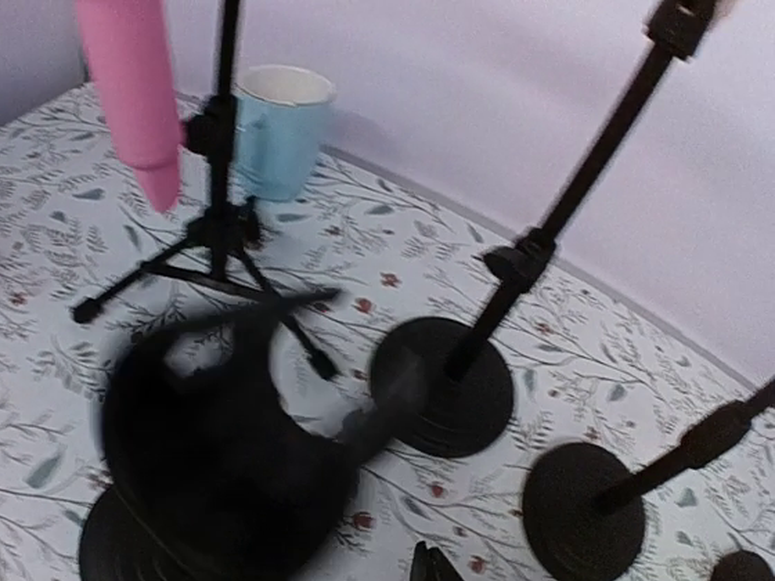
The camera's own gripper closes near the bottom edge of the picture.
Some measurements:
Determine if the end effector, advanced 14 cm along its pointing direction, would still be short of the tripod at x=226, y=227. Yes.
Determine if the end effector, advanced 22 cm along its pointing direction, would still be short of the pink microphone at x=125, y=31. No.
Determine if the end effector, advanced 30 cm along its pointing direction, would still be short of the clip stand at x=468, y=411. No.
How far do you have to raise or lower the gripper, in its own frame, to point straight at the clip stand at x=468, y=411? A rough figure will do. It's 9 cm down in the gripper's frame.
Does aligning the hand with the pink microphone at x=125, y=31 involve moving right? No.
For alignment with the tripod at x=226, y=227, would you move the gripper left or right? left
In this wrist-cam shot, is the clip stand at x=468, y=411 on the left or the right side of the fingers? Looks like right.
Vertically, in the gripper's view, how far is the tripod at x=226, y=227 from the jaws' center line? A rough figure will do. Jog 2 cm up.
